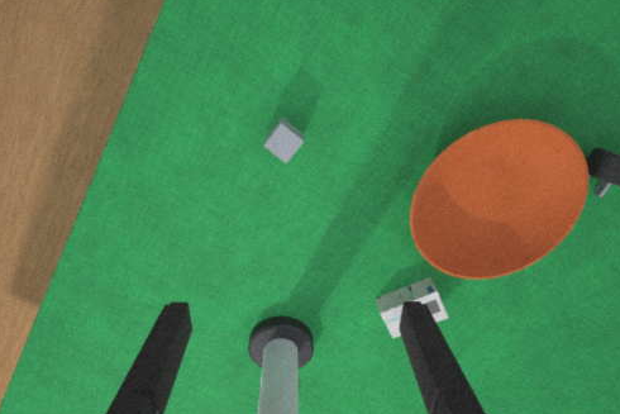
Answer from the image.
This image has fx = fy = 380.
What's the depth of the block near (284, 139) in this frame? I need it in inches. 15 in.
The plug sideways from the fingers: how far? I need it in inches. Right 13 in.
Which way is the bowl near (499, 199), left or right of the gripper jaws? Right.
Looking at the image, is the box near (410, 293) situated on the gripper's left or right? Right.
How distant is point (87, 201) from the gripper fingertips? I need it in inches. 15 in.
